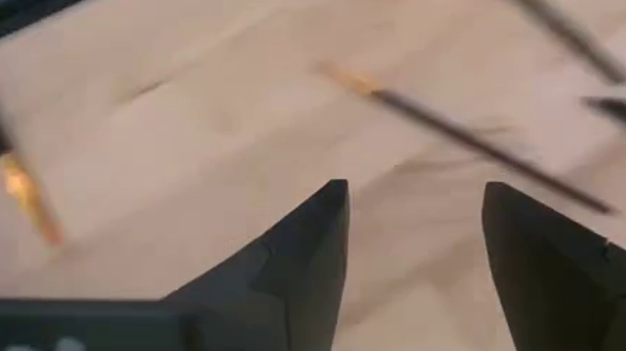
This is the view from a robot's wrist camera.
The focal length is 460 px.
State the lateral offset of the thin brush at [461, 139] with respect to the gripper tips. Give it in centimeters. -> Right: 3.0 cm.
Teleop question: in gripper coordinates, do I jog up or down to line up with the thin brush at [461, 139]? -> Down.
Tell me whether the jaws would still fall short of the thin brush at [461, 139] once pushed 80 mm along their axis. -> Yep.
